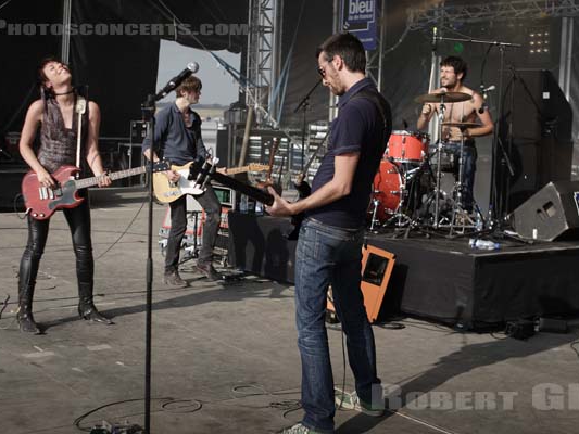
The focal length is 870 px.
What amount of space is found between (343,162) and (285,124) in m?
13.7

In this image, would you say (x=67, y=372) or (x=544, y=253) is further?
(x=544, y=253)

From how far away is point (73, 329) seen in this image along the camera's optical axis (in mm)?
6476

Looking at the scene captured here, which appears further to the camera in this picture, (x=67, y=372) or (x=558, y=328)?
(x=558, y=328)

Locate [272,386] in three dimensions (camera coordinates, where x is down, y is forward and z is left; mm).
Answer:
(1019, 5188, 104)

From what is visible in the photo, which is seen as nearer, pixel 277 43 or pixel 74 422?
pixel 74 422

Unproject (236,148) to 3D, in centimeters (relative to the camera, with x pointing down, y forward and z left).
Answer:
(-145, 1819, 112)

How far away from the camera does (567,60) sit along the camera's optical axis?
562 inches

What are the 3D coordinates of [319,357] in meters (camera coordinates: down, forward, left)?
(0.69, 4.25, -0.15)

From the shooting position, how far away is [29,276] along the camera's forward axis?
6.43 meters

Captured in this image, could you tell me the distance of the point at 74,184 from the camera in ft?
20.8

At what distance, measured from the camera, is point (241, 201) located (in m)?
9.40

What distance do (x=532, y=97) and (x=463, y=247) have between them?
171 inches

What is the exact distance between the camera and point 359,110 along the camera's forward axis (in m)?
4.16

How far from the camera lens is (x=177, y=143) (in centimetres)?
834

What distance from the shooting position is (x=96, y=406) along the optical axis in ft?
15.4

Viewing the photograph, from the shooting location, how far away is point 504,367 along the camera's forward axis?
231 inches

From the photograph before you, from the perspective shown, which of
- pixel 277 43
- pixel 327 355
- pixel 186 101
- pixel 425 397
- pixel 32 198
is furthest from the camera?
pixel 277 43

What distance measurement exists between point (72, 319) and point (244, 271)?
8.59 ft

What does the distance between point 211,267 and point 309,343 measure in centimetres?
442

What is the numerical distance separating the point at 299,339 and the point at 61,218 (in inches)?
373

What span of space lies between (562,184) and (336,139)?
14.8 feet

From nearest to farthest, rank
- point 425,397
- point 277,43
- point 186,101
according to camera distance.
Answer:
point 425,397
point 186,101
point 277,43
